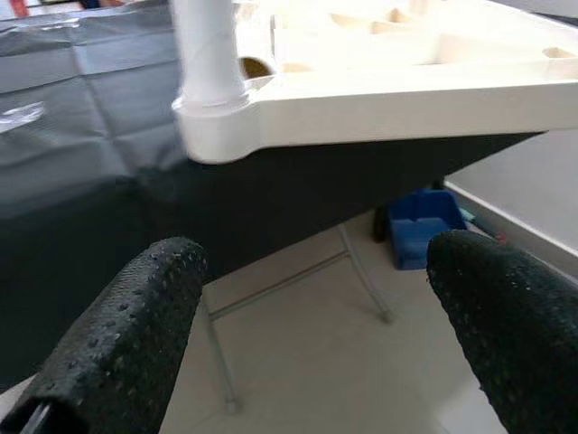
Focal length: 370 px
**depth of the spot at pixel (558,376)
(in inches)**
2.3 inches.

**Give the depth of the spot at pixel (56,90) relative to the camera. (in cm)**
44.2 centimetres.

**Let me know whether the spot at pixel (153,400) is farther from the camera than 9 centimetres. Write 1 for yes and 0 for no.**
0

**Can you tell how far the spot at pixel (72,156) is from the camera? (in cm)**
31.1 centimetres.

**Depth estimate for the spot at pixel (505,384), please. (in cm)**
6.9 centimetres.

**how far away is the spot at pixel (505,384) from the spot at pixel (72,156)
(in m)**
0.343 metres.

